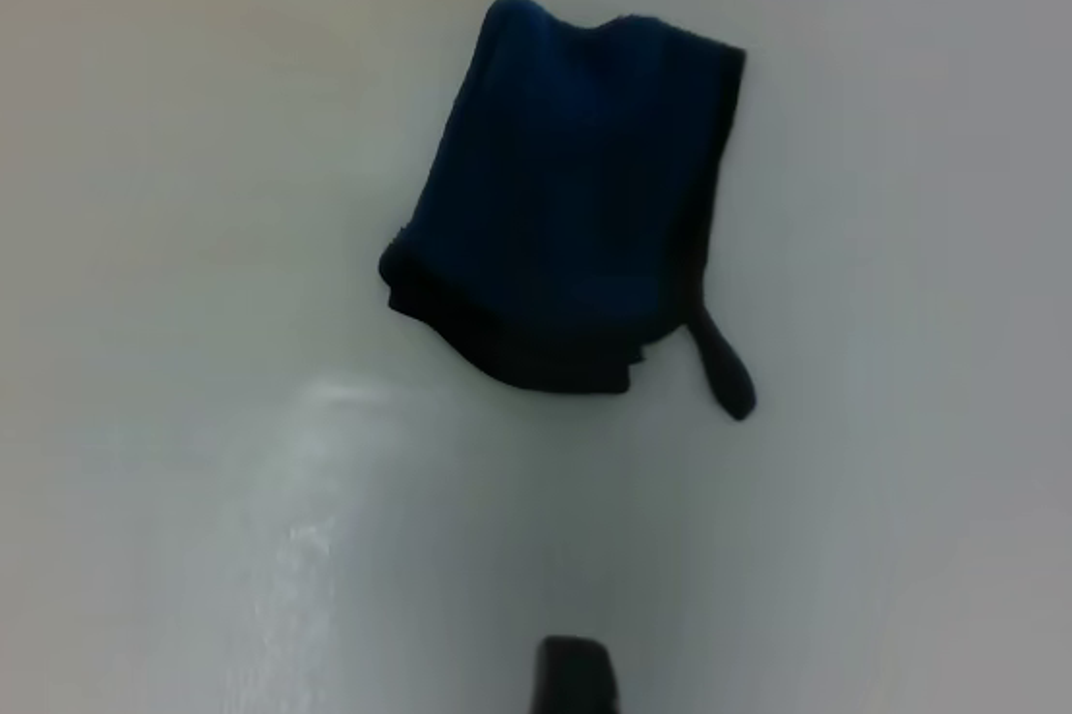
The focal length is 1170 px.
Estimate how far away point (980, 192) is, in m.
0.43
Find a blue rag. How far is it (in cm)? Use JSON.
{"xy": [573, 198], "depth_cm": 40.0}
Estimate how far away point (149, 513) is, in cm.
38.7
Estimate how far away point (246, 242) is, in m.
0.40
